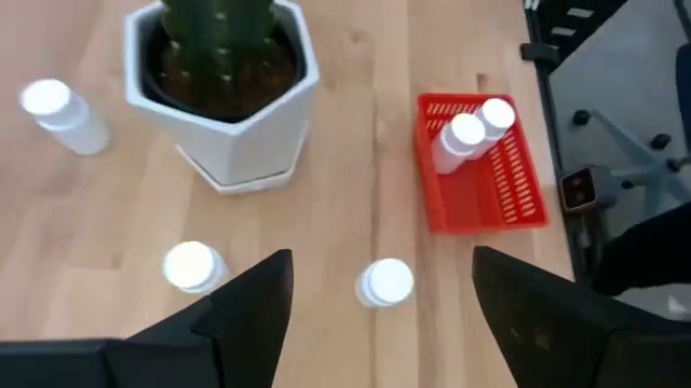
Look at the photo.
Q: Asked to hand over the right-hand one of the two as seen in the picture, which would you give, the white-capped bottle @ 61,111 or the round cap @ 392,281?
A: the round cap
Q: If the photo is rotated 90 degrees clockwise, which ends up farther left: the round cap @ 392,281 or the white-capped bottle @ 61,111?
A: the round cap
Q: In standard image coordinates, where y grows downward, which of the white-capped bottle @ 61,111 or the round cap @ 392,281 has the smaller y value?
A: the white-capped bottle
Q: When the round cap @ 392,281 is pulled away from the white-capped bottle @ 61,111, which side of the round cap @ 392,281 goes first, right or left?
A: right
